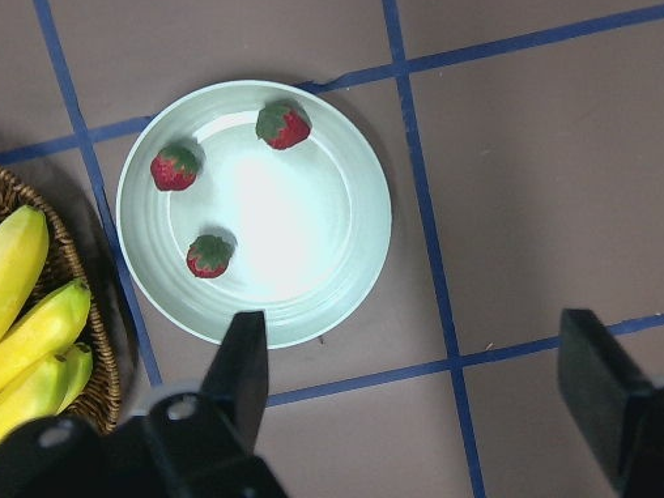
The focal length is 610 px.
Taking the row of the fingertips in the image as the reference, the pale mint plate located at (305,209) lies above it.
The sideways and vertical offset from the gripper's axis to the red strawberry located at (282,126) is 3 inches left and 1 inch up.
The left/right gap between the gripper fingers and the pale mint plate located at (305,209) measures 3 inches left.
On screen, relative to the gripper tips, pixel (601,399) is lower.
